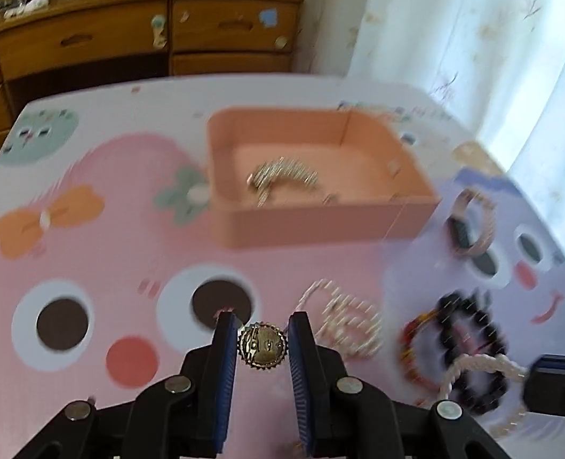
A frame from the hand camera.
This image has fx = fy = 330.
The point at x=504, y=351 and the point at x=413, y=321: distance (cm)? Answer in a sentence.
Taking depth into account, the point at x=504, y=351 and the point at x=413, y=321 are 8.8 cm apart.
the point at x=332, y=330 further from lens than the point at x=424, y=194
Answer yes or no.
No.
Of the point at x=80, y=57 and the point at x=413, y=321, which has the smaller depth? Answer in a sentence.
In the comparison between the point at x=80, y=57 and the point at x=413, y=321, the closer to the camera is the point at x=413, y=321.
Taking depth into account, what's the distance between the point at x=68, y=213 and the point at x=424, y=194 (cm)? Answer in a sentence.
The distance separating the point at x=68, y=213 and the point at x=424, y=194 is roughly 30.0 cm.
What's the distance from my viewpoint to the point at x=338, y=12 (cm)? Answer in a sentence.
The camera is separated from the point at x=338, y=12 by 59.8 cm.
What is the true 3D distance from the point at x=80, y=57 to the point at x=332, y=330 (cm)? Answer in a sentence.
The real-world distance between the point at x=80, y=57 and the point at x=332, y=330 is approximately 87.3 cm.
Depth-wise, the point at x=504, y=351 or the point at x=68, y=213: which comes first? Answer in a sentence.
Looking at the point at x=504, y=351 and the point at x=68, y=213, the camera sits closer to the point at x=504, y=351.
